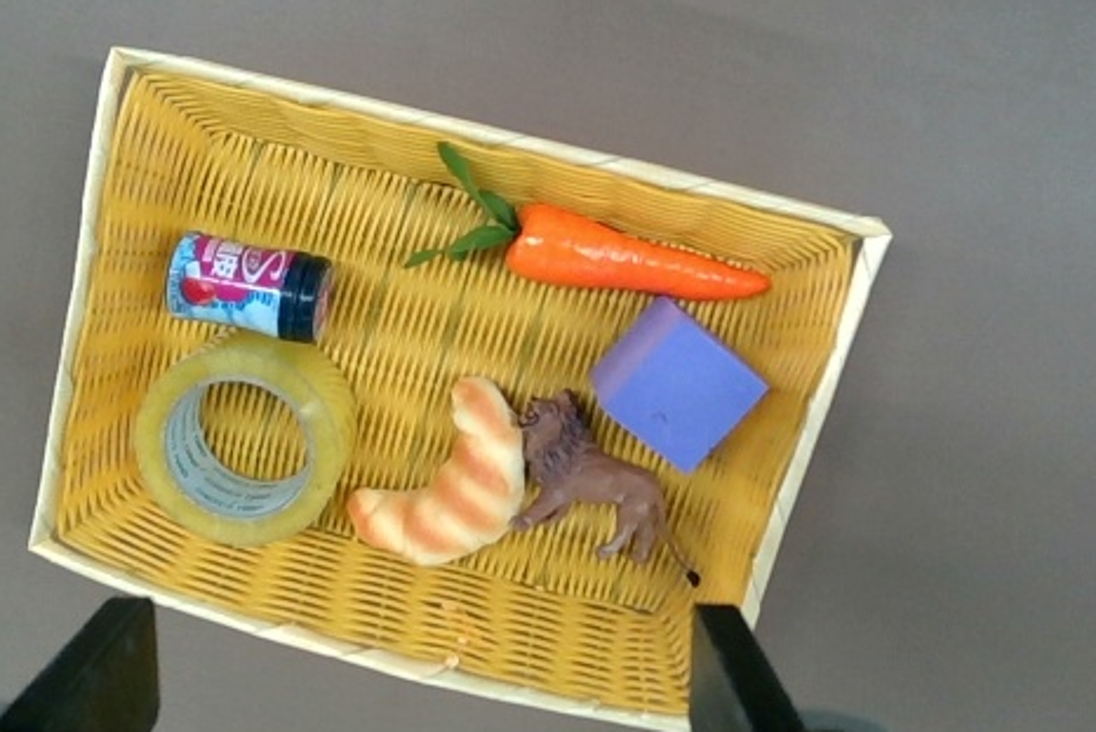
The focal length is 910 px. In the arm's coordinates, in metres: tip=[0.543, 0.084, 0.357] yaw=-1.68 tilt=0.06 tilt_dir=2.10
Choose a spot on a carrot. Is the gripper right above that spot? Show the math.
Carrot: at (563, 248)
Going straight down, the gripper lands at: (498, 303)
Error right in the picture ≈ 0.035 m
Error up in the picture ≈ 0.034 m
Picture right, in the arm's axes = (cos(yaw), sin(yaw)) = (cos(-1.68), sin(-1.68)) = (-0.109, -0.994)
Picture up, in the arm's axes = (-sin(yaw), cos(yaw)) = (0.994, -0.109)
Move = error right × picture right + error up × picture up = 0.035 × (-0.109, -0.994) + 0.034 × (0.994, -0.109) = (0.030, -0.038) m
New position = tip + move = (0.543, 0.084) + (0.030, -0.038) = (0.573, 0.046) m
Distance to move = √(0.030² + (-0.038)²) = 0.048 m
Lined up (within 0.02 m)? 0.048 ≥ 0.02, so no
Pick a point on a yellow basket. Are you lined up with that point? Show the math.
Yellow basket: at (217, 149)
Going straight down, the gripper lands at: (498, 303)
Error right in the picture ≈ -0.154 m
Error up in the picture ≈ 0.088 m
Picture right, in the arm's axes = (cos(yaw), sin(yaw)) = (cos(-1.68), sin(-1.68)) = (-0.109, -0.994)
Picture up, in the arm's axes = (-sin(yaw), cos(yaw)) = (0.994, -0.109)
Move = error right × picture right + error up × picture up = -0.154 × (-0.109, -0.994) + 0.088 × (0.994, -0.109) = (0.104, 0.143) m
New position = tip + move = (0.543, 0.084) + (0.104, 0.143) = (0.647, 0.227) m
Distance to move = √(0.104² + 0.143²) = 0.177 m
Lined up (within 0.02 m)? 0.177 ≥ 0.02, so no
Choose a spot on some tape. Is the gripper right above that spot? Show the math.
Tape: at (217, 502)
Going straight down, the gripper lands at: (498, 303)
Error right in the picture ≈ -0.156 m
Error up in the picture ≈ -0.107 m
Picture right, in the arm's axes = (cos(yaw), sin(yaw)) = (cos(-1.68), sin(-1.68)) = (-0.109, -0.994)
Picture up, in the arm's axes = (-sin(yaw), cos(yaw)) = (0.994, -0.109)
Move = error right × picture right + error up × picture up = -0.156 × (-0.109, -0.994) + (-0.107) × (0.994, -0.109) = (-0.089, 0.167) m
New position = tip + move = (0.543, 0.084) + (-0.089, 0.167) = (0.454, 0.251) m
Distance to move = √((-0.089)² + 0.167²) = 0.189 m
Lined up (within 0.02 m)? 0.189 ≥ 0.02, so no
